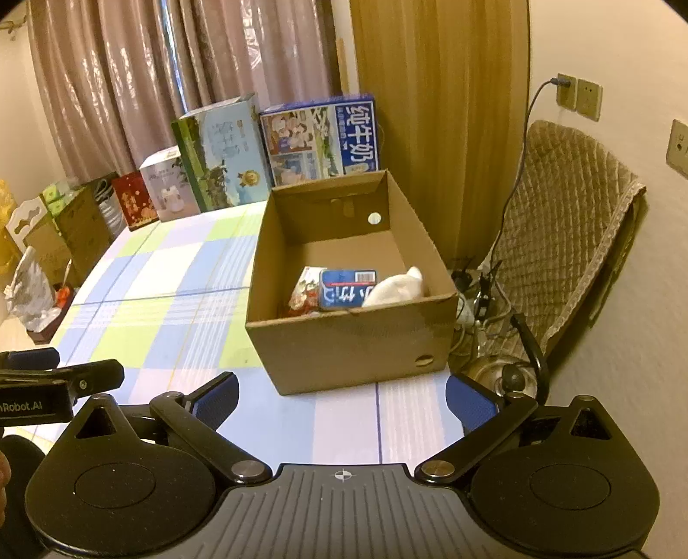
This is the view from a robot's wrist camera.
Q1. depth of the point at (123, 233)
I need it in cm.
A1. 79.1

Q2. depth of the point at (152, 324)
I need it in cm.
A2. 49.5

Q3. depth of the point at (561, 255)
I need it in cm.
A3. 62.6

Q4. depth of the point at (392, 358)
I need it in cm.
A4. 34.7

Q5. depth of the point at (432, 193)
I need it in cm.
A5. 90.8

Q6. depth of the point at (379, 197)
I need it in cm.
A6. 57.1

